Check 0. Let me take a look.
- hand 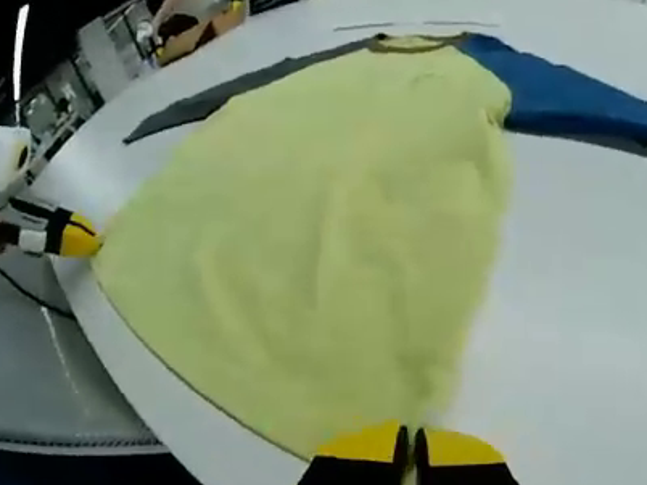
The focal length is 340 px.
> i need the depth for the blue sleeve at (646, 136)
140 millimeters
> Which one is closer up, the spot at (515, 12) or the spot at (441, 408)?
the spot at (441, 408)
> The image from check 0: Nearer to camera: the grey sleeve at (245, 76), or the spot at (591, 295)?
the spot at (591, 295)
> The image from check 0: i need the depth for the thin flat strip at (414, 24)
439 millimeters
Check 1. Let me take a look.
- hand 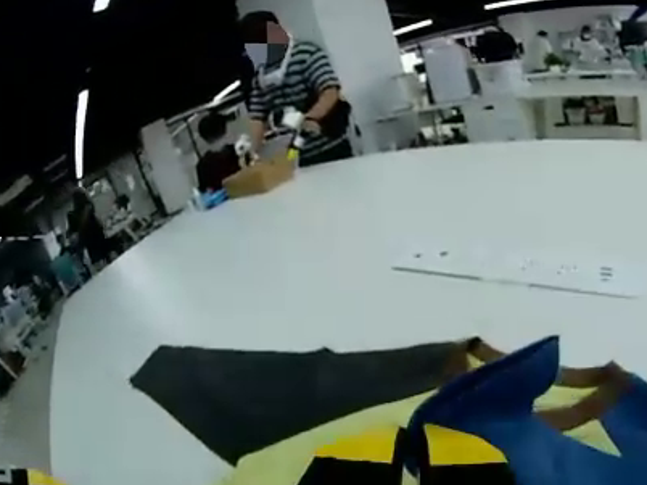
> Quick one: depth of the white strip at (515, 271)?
326 millimeters
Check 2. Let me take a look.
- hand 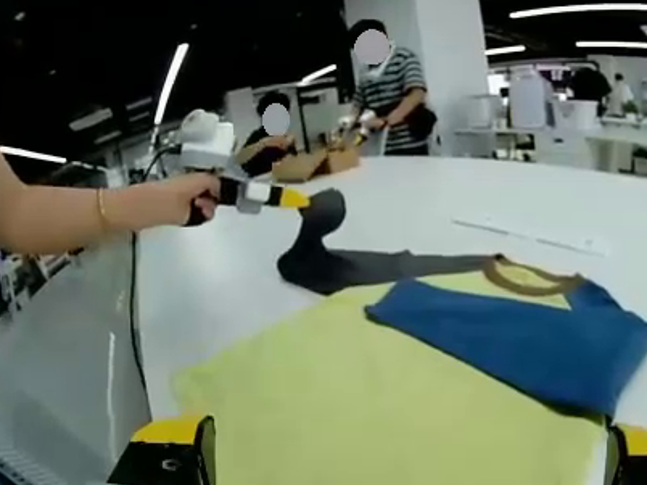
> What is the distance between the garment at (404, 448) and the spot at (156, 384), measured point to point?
297 millimeters
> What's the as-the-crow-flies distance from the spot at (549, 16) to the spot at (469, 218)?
6042 millimeters
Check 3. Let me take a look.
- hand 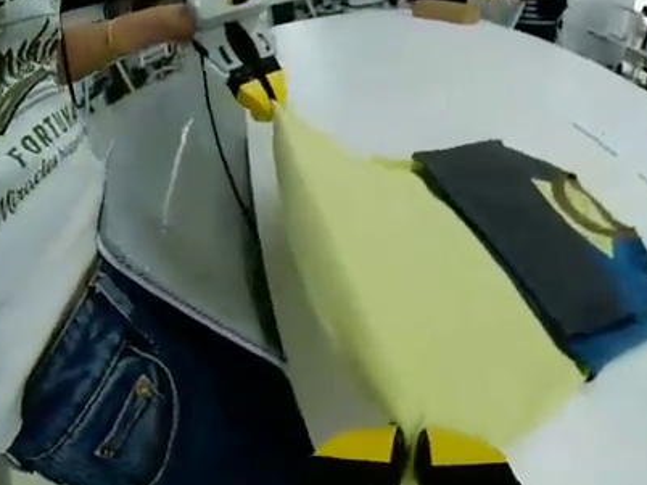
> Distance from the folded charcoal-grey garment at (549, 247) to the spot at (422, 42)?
917 millimeters
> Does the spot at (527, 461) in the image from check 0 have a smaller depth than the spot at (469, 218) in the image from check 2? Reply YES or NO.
YES
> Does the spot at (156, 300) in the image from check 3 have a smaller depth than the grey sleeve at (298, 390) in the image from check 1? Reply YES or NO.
YES
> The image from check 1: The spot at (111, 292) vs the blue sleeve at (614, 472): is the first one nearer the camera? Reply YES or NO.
NO
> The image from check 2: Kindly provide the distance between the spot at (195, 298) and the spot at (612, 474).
581 millimeters
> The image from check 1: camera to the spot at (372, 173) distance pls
924 millimeters
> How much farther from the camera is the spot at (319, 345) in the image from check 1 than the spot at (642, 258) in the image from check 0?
250 millimeters
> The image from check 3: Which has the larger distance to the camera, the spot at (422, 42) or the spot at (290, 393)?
the spot at (422, 42)
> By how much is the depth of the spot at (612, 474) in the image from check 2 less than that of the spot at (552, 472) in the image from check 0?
22 millimeters
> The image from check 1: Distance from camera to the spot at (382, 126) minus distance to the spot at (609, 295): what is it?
2613 millimeters
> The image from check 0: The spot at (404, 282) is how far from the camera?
145 millimeters
